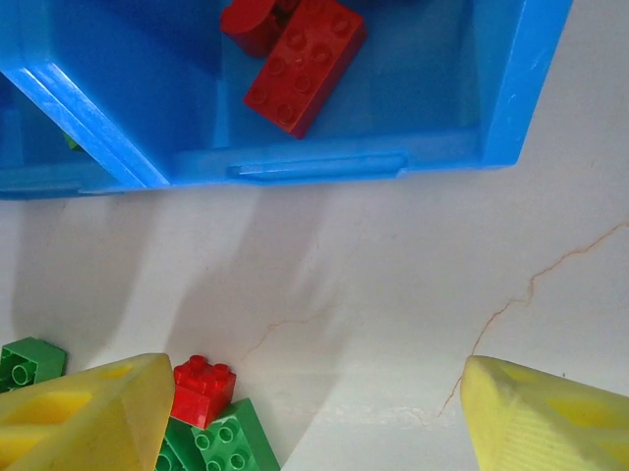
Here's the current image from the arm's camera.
Tell me which way the studs-up green brick near column 29, row 360 should move sideways to be centred in the frame.
=> Right
Which side of the frame must the red lego near column 203, row 387 be shifted toward so it is in line with the gripper?
=> Right
In the photo, is the studs-up green brick near column 29, row 360 right or left of the green lego near column 234, row 444?
=> Left
Would moving the gripper ahead by 110 mm carry its fingertips past the green lego near column 234, row 444? (Y/N)
=> Y
